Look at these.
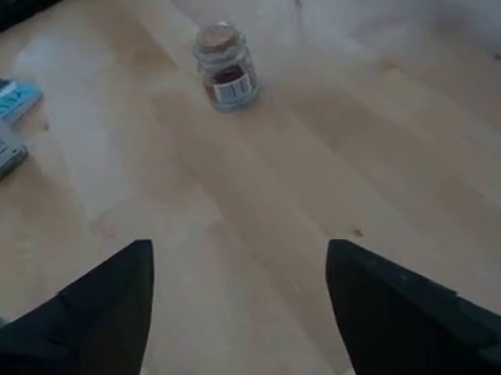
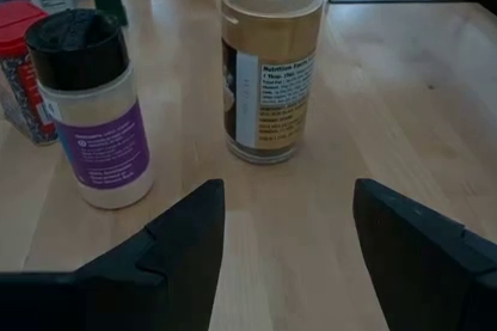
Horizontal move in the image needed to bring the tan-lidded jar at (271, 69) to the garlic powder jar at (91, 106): left.
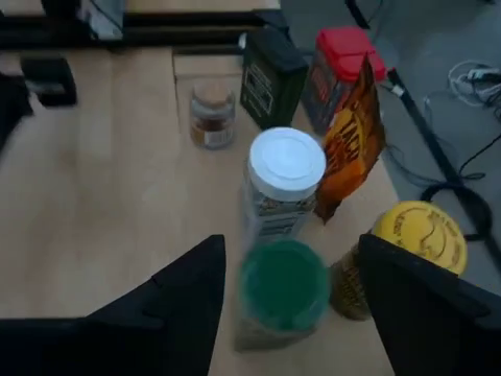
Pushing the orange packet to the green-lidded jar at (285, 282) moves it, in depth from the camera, closer
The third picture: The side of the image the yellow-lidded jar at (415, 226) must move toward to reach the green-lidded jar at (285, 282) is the left.
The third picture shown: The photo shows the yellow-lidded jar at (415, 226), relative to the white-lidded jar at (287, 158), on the right.
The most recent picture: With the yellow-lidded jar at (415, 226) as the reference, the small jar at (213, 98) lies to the left in the picture.
